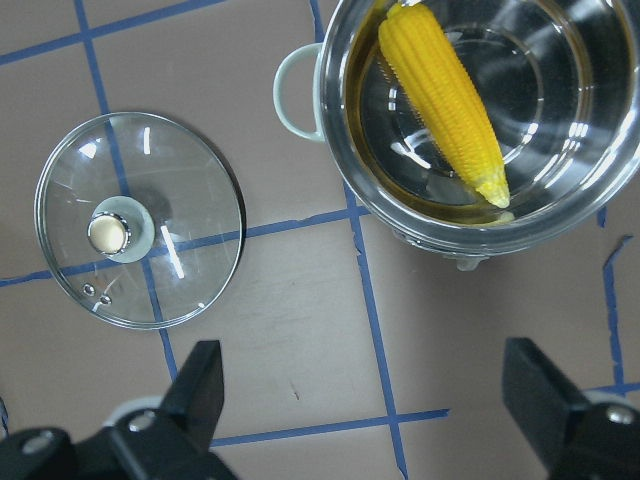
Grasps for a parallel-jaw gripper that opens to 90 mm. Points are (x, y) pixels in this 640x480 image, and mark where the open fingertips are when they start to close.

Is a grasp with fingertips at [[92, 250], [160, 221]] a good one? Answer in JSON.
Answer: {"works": true}

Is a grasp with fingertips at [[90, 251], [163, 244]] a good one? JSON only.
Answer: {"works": true}

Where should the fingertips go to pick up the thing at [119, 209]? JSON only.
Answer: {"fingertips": [[92, 252], [152, 204]]}

